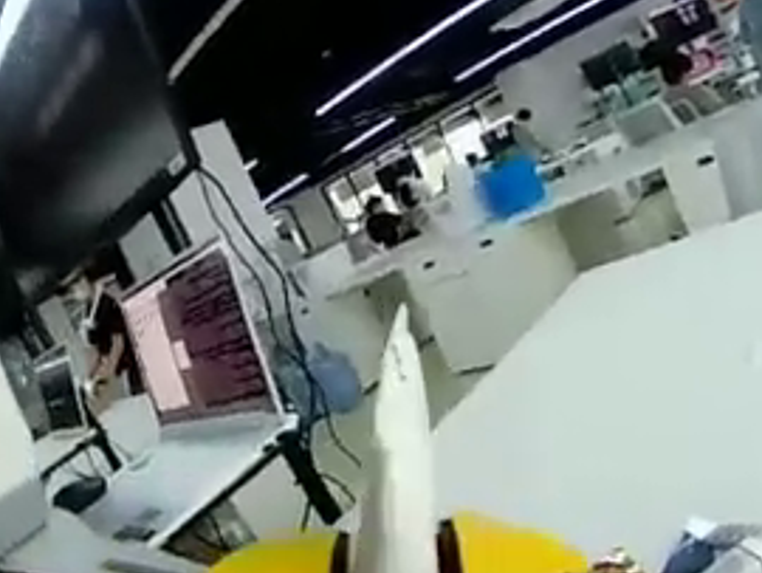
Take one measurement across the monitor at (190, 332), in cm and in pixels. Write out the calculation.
Real size ≈ 20.9 cm
Edge pixels: (168, 270), (221, 416)
Size in the image = √((221 - 168)² + (416 - 270)²) = 155 px
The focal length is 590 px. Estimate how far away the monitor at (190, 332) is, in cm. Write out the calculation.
Distance from the camera = focal length · real size / size in the image = 590 · 20.9 / 155 = 79.6 cm
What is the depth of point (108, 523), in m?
0.594
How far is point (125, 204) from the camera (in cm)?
59.0
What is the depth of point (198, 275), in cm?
71.8
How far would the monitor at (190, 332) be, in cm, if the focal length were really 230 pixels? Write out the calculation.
Distance from the camera = focal length · real size / size in the image = 230 · 20.9 / 155 = 31.0 cm
